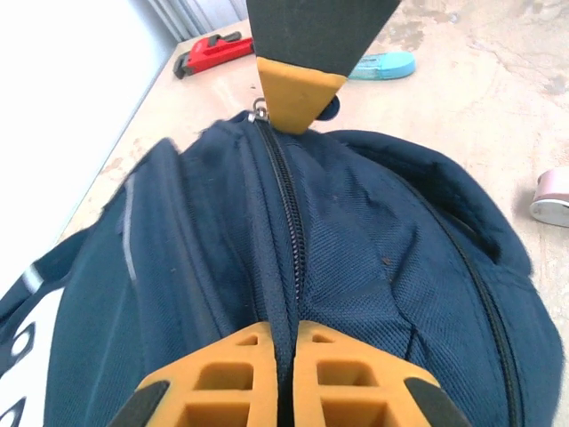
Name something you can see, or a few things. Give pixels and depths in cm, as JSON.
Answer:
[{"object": "student bag", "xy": [382, 241], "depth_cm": 11.9}]

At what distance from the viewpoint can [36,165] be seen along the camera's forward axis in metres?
0.53

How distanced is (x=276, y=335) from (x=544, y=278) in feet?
0.71

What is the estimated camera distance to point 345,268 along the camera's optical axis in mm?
105

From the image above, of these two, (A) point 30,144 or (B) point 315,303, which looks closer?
(B) point 315,303

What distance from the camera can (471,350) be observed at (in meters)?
0.10

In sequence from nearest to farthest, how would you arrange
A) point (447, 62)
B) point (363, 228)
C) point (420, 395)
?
point (420, 395), point (363, 228), point (447, 62)

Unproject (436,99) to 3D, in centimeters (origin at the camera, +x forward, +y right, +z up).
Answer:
(33.6, 15.1, 10.9)

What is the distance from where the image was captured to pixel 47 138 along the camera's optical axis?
0.55 metres

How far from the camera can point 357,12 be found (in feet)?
0.40

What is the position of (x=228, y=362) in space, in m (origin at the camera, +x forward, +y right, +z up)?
(0.072, -0.011, -0.031)

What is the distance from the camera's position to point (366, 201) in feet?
0.43

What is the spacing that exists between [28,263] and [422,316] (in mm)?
583

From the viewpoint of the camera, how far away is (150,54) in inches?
29.58

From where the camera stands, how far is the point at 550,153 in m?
0.26

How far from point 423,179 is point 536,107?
0.644ft

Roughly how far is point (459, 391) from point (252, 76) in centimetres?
49.3

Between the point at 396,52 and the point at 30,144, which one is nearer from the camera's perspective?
the point at 396,52
